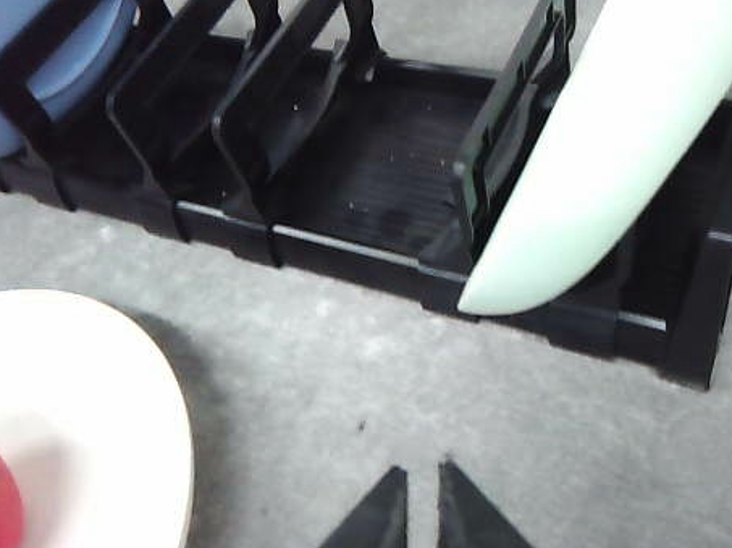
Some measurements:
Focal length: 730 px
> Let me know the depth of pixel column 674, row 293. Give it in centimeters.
I'd estimate 22.9 centimeters.
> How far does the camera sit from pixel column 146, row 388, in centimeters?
I'd estimate 27.8 centimeters.
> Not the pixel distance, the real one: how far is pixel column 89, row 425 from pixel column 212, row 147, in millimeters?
Roughly 132 millimeters.
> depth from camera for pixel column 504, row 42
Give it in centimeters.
The depth is 36.3 centimeters.
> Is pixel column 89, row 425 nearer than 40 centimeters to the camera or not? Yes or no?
Yes
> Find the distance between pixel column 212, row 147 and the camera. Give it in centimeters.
It's 34.2 centimeters away.
